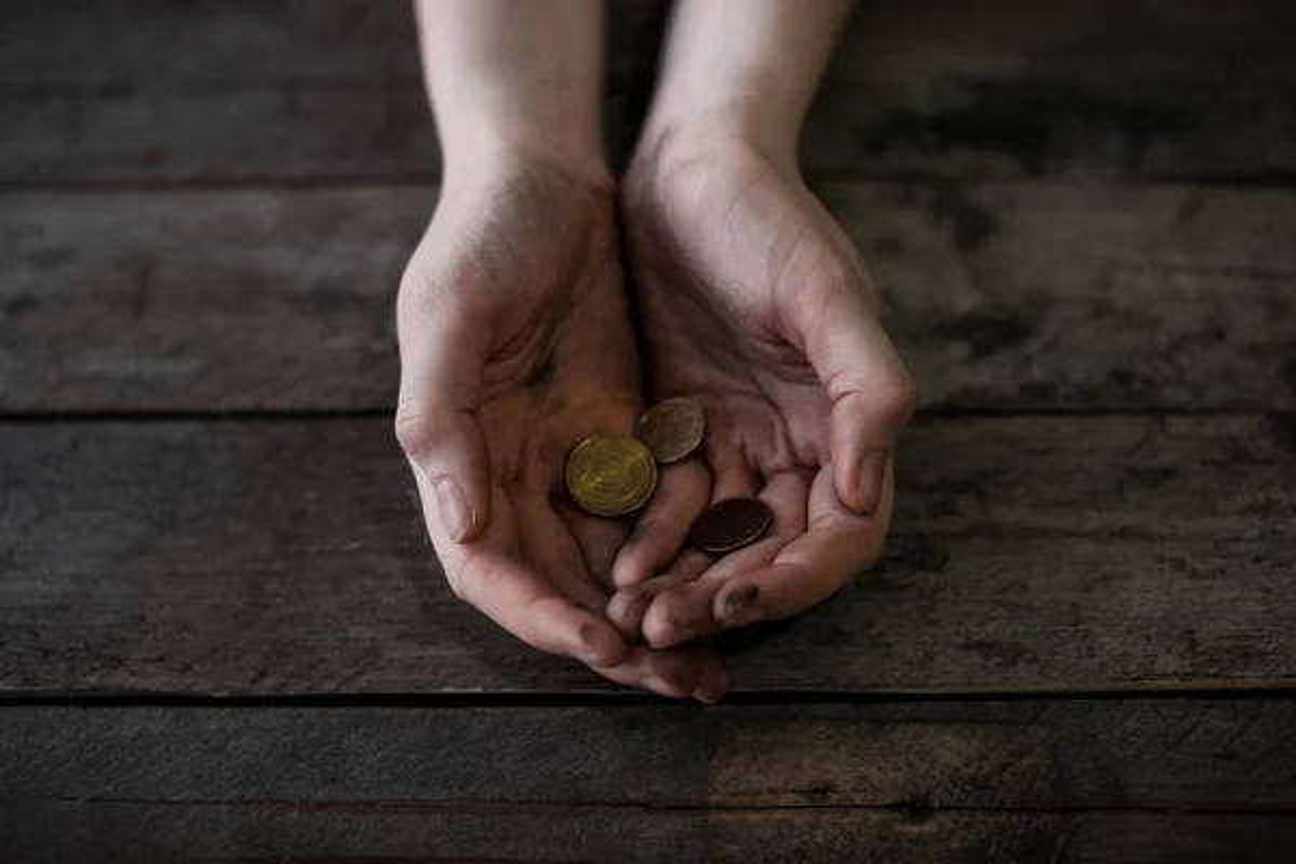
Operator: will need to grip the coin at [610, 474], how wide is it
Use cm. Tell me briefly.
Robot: A gripper closing on the coin at [610, 474] needs an opening of about 2.4 cm.
